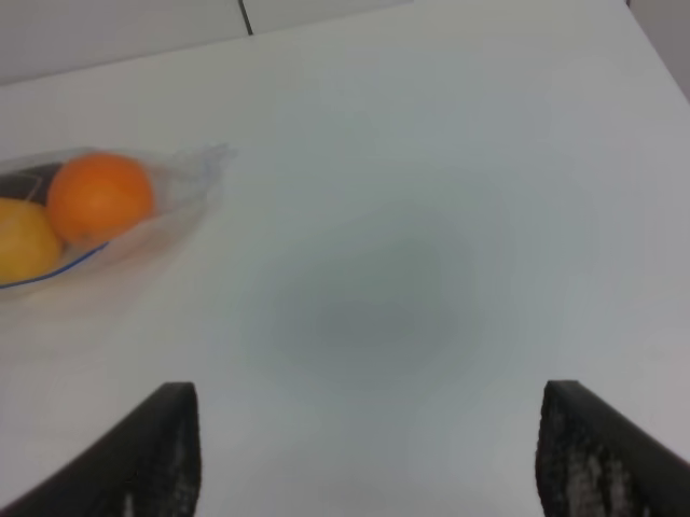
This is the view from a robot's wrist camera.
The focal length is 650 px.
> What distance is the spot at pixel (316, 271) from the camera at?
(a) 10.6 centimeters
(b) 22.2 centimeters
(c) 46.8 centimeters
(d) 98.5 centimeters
c
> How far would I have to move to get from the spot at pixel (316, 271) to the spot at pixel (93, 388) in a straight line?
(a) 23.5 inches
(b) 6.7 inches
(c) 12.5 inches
b
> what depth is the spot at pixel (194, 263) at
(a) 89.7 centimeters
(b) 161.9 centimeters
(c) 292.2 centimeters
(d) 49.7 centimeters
d
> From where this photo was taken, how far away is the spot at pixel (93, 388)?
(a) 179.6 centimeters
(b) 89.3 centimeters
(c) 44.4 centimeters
c
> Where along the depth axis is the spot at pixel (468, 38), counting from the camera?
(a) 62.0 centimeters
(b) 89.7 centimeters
a
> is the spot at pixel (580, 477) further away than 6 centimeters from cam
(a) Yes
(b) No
a
